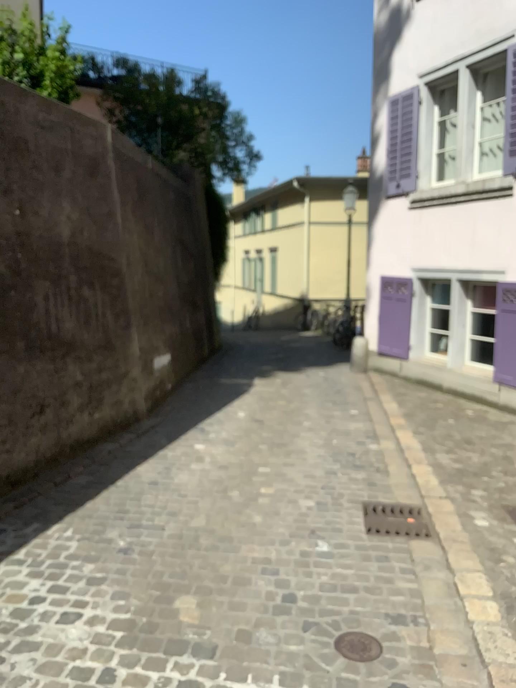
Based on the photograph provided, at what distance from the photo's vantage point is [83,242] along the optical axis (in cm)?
478

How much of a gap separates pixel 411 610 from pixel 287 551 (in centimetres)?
73

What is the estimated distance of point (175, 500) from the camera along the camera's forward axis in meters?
3.67

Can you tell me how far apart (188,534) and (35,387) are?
5.32ft

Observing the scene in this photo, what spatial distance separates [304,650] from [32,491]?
7.25 ft

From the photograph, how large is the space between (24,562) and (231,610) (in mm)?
1095

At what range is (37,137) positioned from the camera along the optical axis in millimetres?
4312

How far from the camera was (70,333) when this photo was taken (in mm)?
4508

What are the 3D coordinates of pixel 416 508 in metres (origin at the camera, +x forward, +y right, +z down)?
(3.62, 0.98, 1.03)

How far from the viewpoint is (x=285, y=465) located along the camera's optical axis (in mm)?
4469

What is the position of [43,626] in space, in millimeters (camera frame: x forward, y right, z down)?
(2324, -860, 1132)

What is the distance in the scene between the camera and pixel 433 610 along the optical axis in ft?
8.20

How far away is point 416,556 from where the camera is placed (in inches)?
117

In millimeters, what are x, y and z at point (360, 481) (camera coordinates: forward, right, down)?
(4141, 717, 987)

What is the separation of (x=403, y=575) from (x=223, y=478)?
1629 mm

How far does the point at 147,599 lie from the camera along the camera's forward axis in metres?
2.51

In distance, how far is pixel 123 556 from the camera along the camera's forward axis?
2.90 metres
